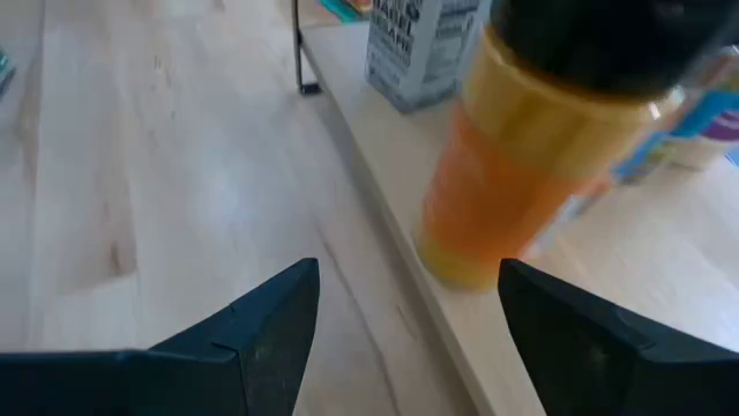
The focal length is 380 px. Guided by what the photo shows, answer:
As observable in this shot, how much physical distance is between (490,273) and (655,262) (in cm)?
8.5

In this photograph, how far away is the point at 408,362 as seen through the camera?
0.17 meters

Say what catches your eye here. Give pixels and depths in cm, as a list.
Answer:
- orange jar (521, 162): 9.1 cm
- grey printed label (408, 45): 16.8 cm

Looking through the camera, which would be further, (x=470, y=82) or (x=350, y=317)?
(x=350, y=317)

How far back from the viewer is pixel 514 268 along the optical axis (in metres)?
0.10

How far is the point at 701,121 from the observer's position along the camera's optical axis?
0.496 ft

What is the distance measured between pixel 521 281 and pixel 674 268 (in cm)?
11.6

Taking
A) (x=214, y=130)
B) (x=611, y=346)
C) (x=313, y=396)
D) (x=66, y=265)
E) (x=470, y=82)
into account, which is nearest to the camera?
(x=611, y=346)

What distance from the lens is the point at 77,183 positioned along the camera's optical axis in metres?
0.20

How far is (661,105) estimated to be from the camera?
0.255ft

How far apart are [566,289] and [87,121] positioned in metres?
0.28

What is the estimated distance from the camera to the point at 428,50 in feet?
0.55

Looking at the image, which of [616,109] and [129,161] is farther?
[129,161]

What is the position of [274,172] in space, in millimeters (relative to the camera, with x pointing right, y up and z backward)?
(-60, 22, -223)

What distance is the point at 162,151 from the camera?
0.22 m

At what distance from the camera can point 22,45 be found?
0.867 ft

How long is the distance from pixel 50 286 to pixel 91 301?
2.1cm

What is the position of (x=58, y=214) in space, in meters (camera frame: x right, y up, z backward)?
(-0.164, -0.002, -0.191)
